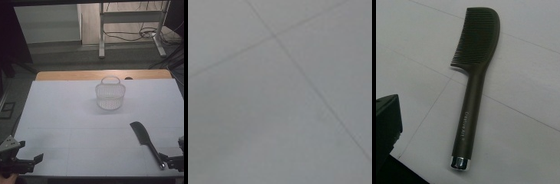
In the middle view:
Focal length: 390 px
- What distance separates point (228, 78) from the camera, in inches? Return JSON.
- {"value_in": 8.8}
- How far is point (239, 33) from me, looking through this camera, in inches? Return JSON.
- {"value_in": 9.5}
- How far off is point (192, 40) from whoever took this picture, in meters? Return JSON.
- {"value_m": 0.227}
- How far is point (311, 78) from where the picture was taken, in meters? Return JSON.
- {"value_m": 0.243}
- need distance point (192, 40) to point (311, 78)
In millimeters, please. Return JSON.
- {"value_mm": 74}
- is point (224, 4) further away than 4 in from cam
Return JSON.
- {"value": true}
